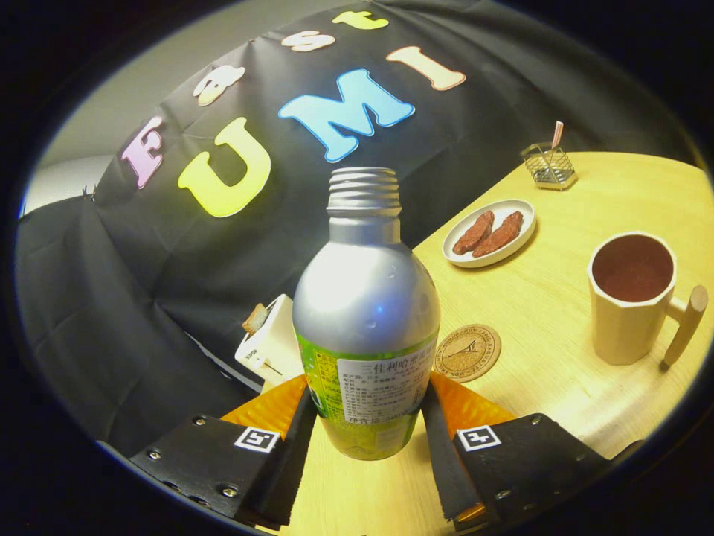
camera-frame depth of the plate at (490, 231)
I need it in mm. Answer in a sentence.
By my estimate, the plate at (490, 231) is 442 mm from the camera.
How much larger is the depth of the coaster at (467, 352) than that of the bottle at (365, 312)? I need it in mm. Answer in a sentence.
With the bottle at (365, 312) set to zero depth, the coaster at (467, 352) sits at 187 mm.
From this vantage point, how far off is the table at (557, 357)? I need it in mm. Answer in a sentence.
The depth of the table at (557, 357) is 174 mm.
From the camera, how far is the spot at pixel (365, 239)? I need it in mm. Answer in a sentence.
The range from the camera to the spot at pixel (365, 239) is 87 mm.
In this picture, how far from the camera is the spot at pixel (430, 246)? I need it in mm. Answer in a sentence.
The spot at pixel (430, 246) has a depth from the camera of 604 mm.
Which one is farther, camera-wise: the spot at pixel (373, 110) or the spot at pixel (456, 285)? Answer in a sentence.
In terms of distance to the camera, between the spot at pixel (373, 110) and the spot at pixel (456, 285) the larger belongs to the spot at pixel (373, 110).
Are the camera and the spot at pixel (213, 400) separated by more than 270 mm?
yes
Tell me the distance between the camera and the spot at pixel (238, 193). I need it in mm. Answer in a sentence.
The spot at pixel (238, 193) has a depth from the camera of 638 mm.
